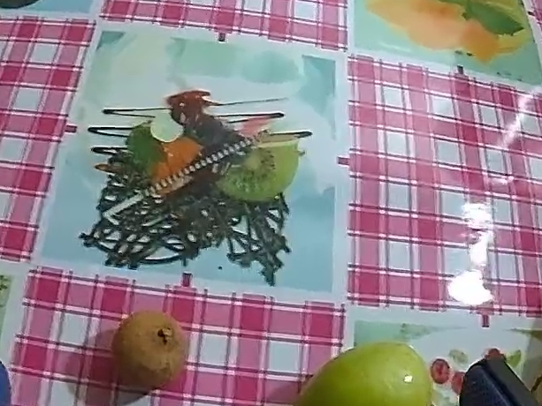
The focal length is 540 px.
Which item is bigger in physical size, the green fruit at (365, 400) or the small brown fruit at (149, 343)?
the green fruit
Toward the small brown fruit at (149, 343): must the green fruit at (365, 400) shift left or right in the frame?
left
